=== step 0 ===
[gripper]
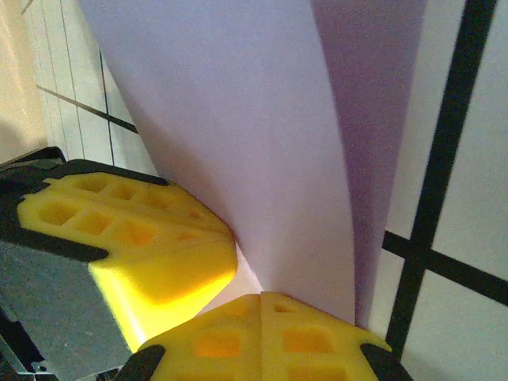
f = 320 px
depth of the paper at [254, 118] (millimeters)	77
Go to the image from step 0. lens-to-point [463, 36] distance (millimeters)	41
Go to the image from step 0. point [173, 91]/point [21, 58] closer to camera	point [173, 91]
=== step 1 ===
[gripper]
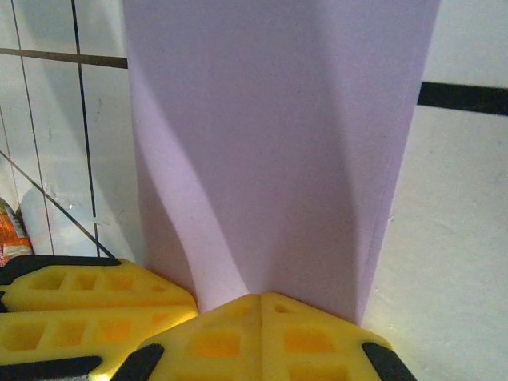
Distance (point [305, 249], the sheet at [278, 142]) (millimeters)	28
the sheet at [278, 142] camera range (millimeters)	79
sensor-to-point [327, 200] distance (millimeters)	73
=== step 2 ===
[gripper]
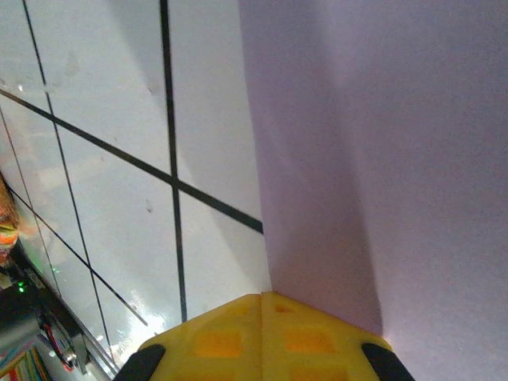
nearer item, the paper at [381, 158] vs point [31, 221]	paper at [381, 158]
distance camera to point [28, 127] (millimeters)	194
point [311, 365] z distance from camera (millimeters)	57
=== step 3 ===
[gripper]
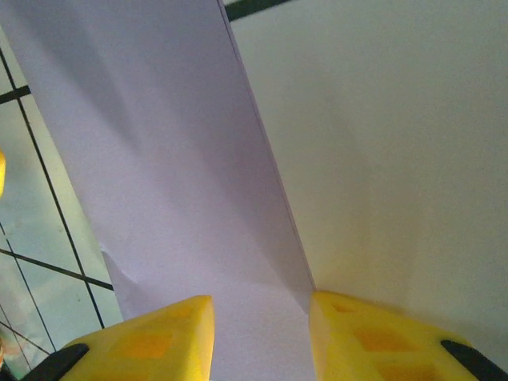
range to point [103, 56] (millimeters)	106
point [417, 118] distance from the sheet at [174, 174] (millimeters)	74
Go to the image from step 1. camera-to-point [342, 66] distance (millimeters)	64
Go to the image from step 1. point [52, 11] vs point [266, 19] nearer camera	point [266, 19]
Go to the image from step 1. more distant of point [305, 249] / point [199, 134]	point [199, 134]
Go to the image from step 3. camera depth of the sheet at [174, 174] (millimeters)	106
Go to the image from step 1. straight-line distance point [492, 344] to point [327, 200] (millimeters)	40
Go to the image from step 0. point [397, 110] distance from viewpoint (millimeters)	49
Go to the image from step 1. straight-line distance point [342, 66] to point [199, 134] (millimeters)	51
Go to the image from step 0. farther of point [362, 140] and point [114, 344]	point [114, 344]
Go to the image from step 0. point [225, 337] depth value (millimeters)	71
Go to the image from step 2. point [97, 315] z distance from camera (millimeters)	240
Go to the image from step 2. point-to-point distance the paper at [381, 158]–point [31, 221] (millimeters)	314
